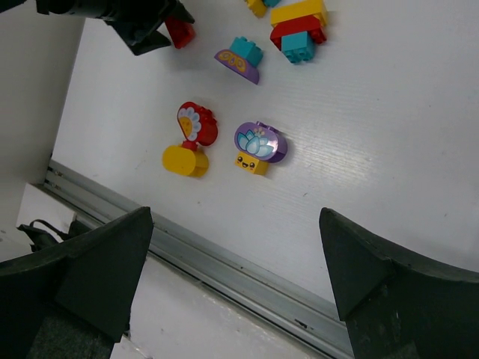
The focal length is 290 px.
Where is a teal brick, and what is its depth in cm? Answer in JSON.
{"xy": [298, 48], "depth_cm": 34.5}
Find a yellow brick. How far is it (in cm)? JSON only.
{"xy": [293, 14], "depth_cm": 35.0}
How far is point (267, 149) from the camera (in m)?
0.35
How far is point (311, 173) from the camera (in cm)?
35.9
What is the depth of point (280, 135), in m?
0.36
